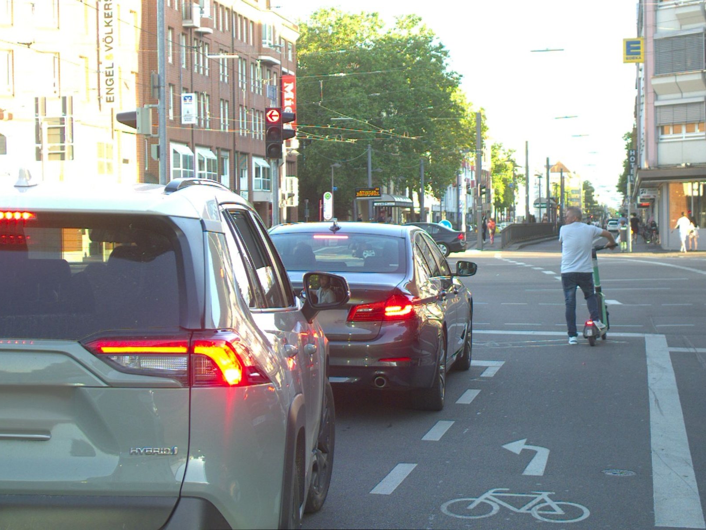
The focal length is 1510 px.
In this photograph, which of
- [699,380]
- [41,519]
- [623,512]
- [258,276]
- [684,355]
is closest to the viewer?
[41,519]

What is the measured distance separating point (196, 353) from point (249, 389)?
0.21 meters

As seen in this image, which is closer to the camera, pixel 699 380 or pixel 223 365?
pixel 223 365

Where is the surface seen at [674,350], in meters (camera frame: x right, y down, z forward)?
(3.72, 0.98, 17.58)

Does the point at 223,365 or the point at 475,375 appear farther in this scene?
the point at 475,375

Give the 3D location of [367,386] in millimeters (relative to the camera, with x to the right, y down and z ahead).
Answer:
(103, 867, 10921)

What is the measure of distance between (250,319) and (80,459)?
777 mm

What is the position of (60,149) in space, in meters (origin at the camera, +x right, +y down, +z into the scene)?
(-13.31, -5.25, 68.60)

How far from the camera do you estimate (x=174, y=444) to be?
428cm

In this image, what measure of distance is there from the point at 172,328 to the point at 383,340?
6699 millimetres

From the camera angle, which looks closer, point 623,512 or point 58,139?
point 623,512

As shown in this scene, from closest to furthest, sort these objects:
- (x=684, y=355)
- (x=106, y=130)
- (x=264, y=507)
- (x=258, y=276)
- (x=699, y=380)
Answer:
(x=264, y=507) → (x=258, y=276) → (x=699, y=380) → (x=684, y=355) → (x=106, y=130)

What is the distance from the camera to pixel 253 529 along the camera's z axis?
4426mm

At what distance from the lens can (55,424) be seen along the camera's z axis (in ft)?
14.0

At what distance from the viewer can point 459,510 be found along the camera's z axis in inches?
326

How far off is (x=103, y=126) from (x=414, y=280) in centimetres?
6545

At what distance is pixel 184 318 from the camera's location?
4.42m

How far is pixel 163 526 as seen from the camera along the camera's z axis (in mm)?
4262

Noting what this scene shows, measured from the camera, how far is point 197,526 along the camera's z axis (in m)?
4.31

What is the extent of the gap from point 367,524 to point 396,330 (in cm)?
333

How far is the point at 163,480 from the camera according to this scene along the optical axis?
4.28 m

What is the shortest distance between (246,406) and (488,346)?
13.5 m

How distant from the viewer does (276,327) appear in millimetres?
5393
